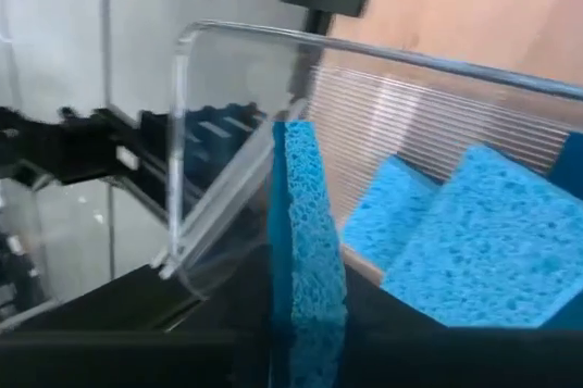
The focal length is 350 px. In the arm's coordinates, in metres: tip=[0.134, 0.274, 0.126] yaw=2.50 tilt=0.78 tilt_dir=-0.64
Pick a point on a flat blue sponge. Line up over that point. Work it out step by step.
Flat blue sponge: pixel (307, 217)
Where the gripper would land: (433, 175)
Offset right in the picture ≈ 0.017 m, ignoring height (the point only appears left of the landing spot because of the viewpoint)
Offset up in the picture ≈ 0.023 m, ignoring height (the point only appears below the landing spot because of the viewpoint)
Picture right, in the arm's axes = (cos(yaw), sin(yaw)) = (cos(2.50), sin(2.50)) = (-0.801, 0.598)
Picture up, in the arm's axes = (-sin(yaw), cos(yaw)) = (-0.598, -0.801)
Move = offset right × picture right + offset up × picture up = 0.017 × (-0.801, 0.598) + 0.023 × (-0.598, -0.801) = (-0.027, -0.008) m
Goal = tip + move = (0.134, 0.274) + (-0.027, -0.008) = (0.107, 0.266) m
Length of the move = √((-0.027)² + (-0.008)²) = 0.028 m
Lined up already (within 0.02 m)? 0.028 ≥ 0.02, so no
